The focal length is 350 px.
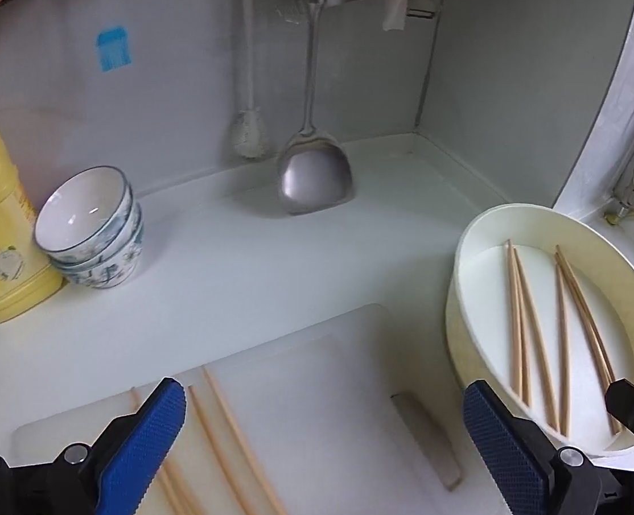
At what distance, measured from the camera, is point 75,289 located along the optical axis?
1.101 ft

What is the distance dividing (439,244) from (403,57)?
0.272 meters

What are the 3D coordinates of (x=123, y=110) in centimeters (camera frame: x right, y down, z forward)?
(-20.8, -16.3, 31.2)

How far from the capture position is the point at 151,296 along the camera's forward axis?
0.335 m

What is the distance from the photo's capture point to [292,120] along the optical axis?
42.1 centimetres

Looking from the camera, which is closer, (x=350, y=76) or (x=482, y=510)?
(x=482, y=510)

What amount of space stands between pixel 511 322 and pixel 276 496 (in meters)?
0.266

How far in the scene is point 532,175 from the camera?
373 millimetres

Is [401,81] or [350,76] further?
[401,81]

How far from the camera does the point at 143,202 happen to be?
0.391 meters

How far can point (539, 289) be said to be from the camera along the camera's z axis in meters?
0.333

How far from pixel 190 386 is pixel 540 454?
0.259m

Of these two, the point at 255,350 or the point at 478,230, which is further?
the point at 478,230

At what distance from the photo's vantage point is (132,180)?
1.222 ft

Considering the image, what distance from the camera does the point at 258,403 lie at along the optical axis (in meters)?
0.255

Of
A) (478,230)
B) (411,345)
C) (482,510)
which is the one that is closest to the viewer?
(482,510)

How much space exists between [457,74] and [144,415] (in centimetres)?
52.1

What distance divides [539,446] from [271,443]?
21.3 centimetres

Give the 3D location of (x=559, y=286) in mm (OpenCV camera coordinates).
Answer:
(282, 29, 334)

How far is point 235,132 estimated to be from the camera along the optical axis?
0.396m

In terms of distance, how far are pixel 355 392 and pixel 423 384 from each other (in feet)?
0.200

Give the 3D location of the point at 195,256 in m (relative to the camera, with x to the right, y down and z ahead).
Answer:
(-0.136, -0.003, 0.375)

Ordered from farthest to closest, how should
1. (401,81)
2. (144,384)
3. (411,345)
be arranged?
(401,81)
(411,345)
(144,384)
